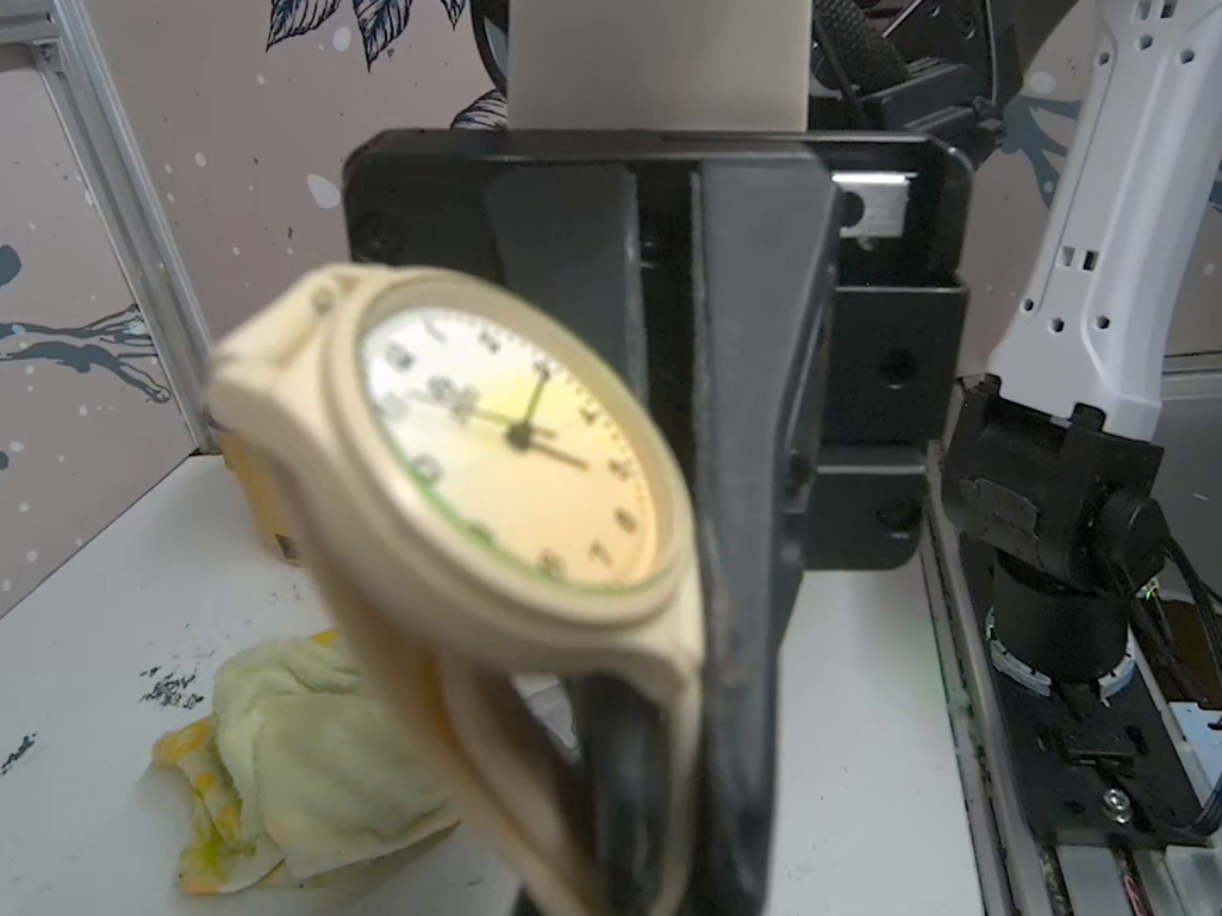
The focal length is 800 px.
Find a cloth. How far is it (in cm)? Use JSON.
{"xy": [309, 780], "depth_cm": 38.5}
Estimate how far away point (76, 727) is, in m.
0.52
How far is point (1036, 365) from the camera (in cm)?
37.0
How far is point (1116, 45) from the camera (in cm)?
35.0
